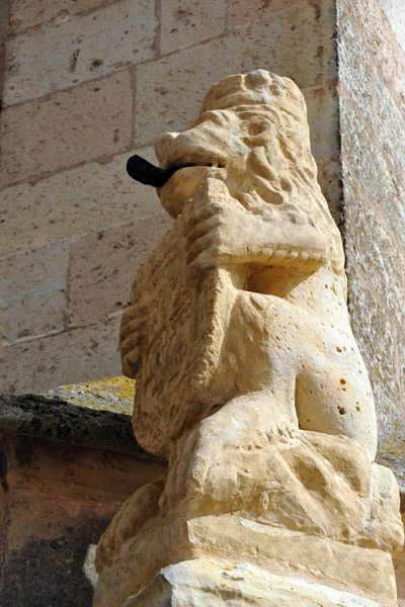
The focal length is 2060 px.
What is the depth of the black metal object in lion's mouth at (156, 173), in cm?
504.0
